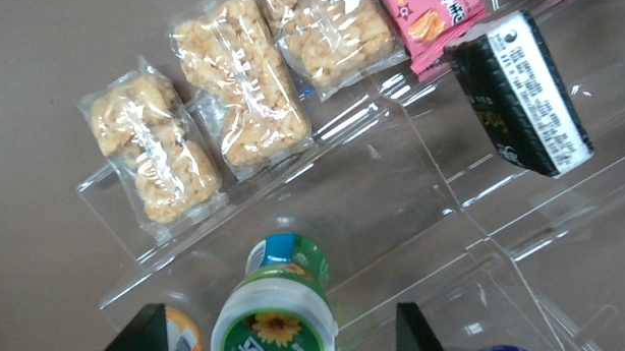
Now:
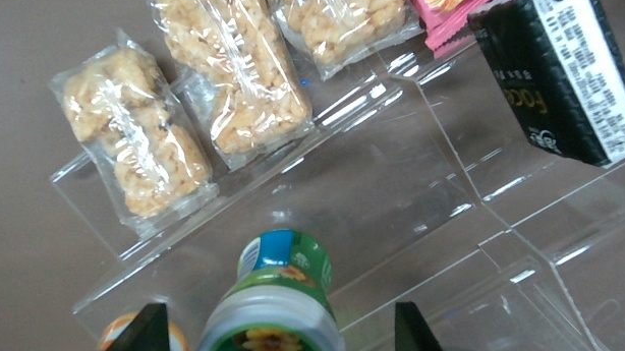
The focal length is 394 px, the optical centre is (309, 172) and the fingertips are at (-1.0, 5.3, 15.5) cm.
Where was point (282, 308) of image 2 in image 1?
[284, 296]
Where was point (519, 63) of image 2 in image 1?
[483, 91]
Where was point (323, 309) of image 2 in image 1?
[318, 298]
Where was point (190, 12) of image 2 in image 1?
[204, 42]
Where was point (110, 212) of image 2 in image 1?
[131, 218]
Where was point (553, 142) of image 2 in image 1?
[515, 156]
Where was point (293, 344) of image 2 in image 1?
[294, 325]
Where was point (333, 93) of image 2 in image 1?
[330, 111]
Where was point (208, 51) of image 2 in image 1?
[219, 75]
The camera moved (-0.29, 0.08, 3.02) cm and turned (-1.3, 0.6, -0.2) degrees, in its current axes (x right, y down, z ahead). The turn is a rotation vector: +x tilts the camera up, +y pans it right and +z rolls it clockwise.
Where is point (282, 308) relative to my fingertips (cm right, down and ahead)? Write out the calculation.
Same point in image 1: (284, 296)
Lens distortion: small
Without the rotation = (284, 296) rotated by (1.3, -0.6, 0.2) degrees = (280, 286)
Disparity in y = 286 - 308 = -22 px
Pixels from centre = 286 - 172 = 114 px
Depth = (focal length * move down - pixels from centre * move ahead) / disparity = (394 * 0.08 - 114 * 3.02) / (-22) = (31.52 - 344.28) / (-22) = -312.76 / (-22) = 14.2 cm
Right of the camera = (x - centre x) * depth / focal length = (282 - 309) * 14.2 / 394 = -1.0 cm
Down from the camera = (y - centre y) * depth / focal length = (308 - 172) * 14.2 / 394 = 4.9 cm
Offset = (right, down, depth) - fingertips = (-1.0, 4.9, 14.2) - (-1.0, 5.3, 15.5) = (0.0, -0.4, -1.3) cm
Between the fingers? yes
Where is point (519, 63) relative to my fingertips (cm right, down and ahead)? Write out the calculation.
Same point in image 1: (483, 91)
Lens distortion: small
Without the rotation = (483, 91) rotated by (1.3, -0.6, 0.2) degrees = (479, 83)
Disparity in x = 479 - 519 = -40 px
Pixels from centre = 479 - 309 = 170 px
Depth = (focal length * move right - pixels from centre * move ahead) / disparity = (394 * (-0.29) - 170 * 3.02) / (-40) = (-114.26 - 513.4) / (-40) = -627.66 / (-40) = 15.7 cm
Right of the camera = (x - centre x) * depth / focal length = (519 - 309) * 15.7 / 394 = 8.4 cm
Down from the camera = (y - centre y) * depth / focal length = (63 - 172) * 15.7 / 394 = -4.3 cm
Offset = (right, down, depth) - fingertips = (8.4, -4.3, 15.7) - (-1.0, 5.3, 15.5) = (9.4, -9.6, 0.2) cm
Between the fingers? no
